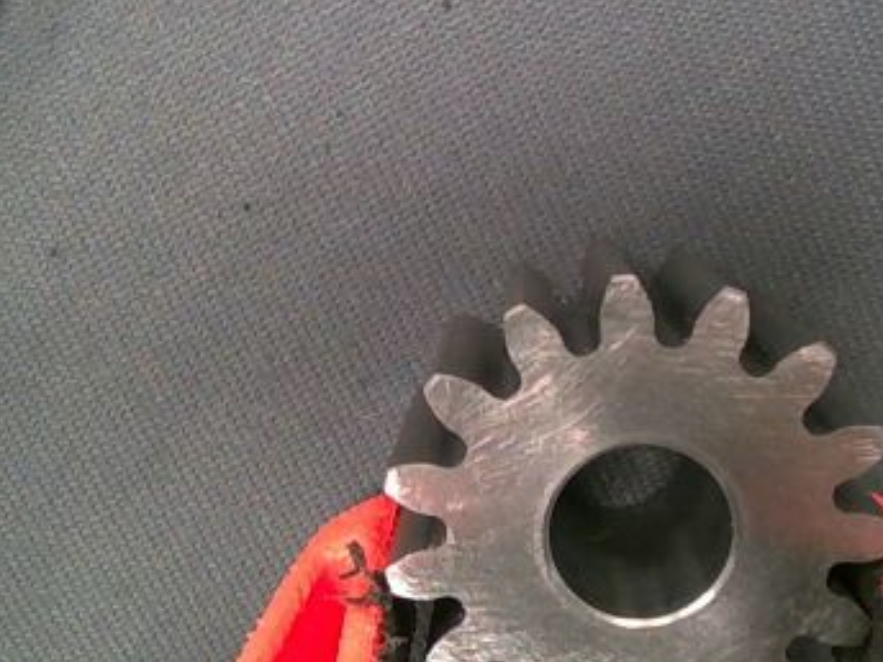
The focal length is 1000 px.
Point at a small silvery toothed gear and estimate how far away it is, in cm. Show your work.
Pixel: (663, 601)
Endpoints: (421, 422), (858, 607)
Size in pixels = √((858 − 421)² + (607 − 422)²) = 475 px
True size ≈ 3.9 cm
Depth = focal length × true size / size in pixels = 1000 × 3.9 / 475 = 8.2 cm
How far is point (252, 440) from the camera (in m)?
0.10
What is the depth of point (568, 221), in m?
0.10
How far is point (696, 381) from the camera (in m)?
0.08
